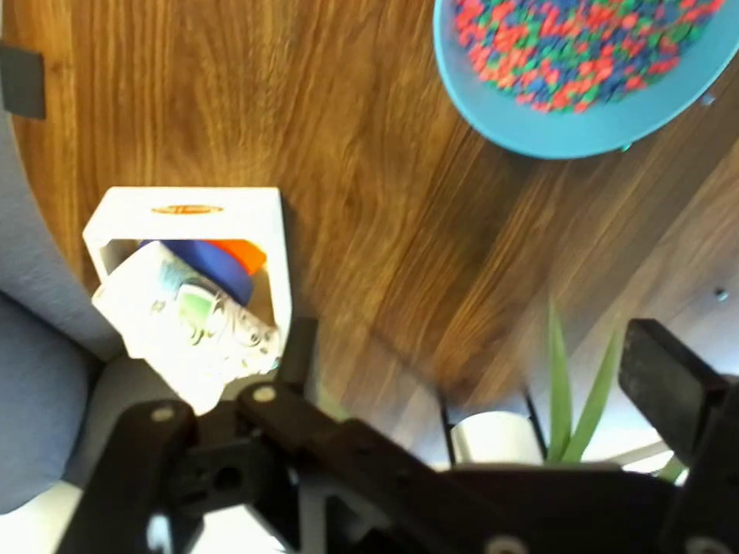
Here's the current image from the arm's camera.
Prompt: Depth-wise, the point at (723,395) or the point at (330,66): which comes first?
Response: the point at (723,395)

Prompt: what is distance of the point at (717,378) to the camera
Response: 127 mm

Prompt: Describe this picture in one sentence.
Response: A wooden surface seen from above holds a bowl of small colourful pieces and an open white box with things inside, with a potted plant beyond its edge and black gripper parts in the foreground.

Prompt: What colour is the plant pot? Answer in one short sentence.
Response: The plant pot is white.

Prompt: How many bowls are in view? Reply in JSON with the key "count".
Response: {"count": 1}

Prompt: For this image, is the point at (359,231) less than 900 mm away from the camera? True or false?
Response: true

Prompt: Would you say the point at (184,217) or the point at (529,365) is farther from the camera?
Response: the point at (529,365)

